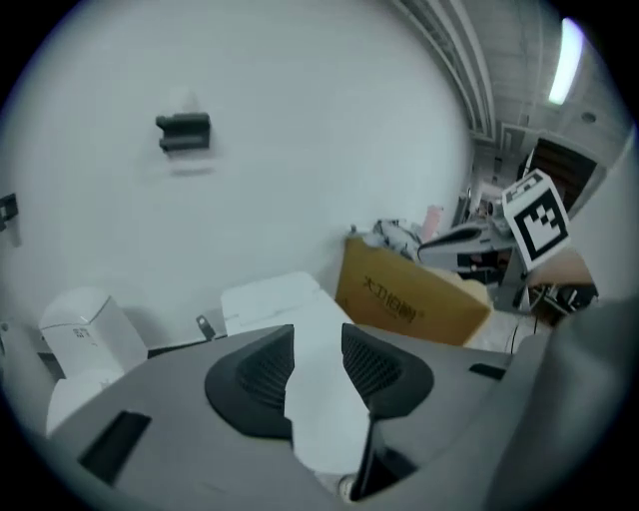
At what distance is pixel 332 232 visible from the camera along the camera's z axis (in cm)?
88.1

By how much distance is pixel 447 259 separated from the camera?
14.7cm

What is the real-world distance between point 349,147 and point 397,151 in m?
0.475

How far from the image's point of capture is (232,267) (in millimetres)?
650

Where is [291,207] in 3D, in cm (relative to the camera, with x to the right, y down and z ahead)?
(-12.1, -21.4, 68.4)

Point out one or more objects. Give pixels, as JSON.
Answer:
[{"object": "dark wall fitting", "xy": [185, 133]}]

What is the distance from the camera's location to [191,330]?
25.15 inches

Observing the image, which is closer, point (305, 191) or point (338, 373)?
point (338, 373)

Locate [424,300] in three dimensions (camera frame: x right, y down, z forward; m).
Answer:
(0.476, 0.214, 0.565)

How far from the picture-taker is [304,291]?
0.621 meters

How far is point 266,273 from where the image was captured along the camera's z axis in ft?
2.488

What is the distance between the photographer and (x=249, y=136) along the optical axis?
463mm

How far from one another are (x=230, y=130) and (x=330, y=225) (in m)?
0.660

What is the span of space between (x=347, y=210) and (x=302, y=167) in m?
0.377

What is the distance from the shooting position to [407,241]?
0.665 m

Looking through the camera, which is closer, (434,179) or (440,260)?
(440,260)

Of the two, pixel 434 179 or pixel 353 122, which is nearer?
pixel 353 122

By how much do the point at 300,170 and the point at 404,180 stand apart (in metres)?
0.922
